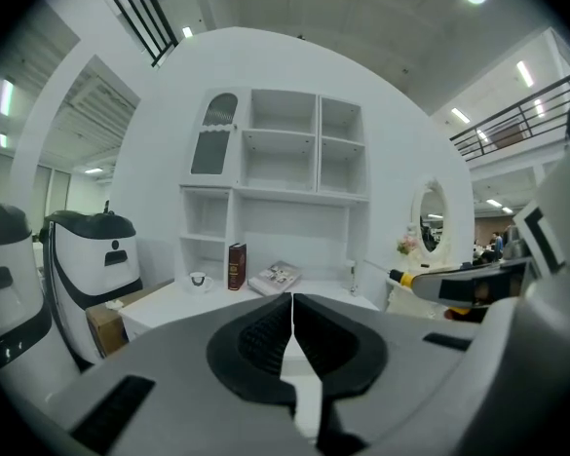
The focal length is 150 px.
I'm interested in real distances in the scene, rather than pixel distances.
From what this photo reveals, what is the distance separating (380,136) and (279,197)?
967 mm

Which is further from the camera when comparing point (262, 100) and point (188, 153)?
point (262, 100)

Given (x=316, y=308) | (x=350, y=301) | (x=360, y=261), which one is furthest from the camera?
(x=360, y=261)

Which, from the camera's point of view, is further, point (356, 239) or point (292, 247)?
point (292, 247)

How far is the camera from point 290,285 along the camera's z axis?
2.631 feet

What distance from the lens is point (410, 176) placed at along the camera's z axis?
0.926m

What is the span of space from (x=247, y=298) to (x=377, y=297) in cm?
93.4

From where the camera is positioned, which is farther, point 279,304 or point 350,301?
point 350,301

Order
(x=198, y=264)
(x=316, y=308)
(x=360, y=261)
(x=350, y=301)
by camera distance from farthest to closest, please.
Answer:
(x=198, y=264), (x=360, y=261), (x=350, y=301), (x=316, y=308)

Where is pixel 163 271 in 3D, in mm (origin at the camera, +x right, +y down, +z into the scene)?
(-944, 343, 945)

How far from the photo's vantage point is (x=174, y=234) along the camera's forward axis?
68.2cm

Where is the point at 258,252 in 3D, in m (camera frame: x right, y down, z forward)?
(-0.168, 0.159, 0.927)

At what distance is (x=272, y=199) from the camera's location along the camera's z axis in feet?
2.934

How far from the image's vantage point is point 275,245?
36.51 inches

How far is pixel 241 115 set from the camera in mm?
662

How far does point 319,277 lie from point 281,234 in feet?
1.239

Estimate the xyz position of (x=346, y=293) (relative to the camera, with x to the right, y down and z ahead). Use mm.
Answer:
(329, 360, 723)

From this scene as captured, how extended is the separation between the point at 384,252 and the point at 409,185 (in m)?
0.593

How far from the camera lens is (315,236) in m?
0.930

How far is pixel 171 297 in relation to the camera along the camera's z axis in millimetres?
518

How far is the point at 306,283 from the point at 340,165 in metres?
0.814

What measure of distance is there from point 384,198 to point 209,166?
1.137m

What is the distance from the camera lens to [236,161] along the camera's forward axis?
2.200ft
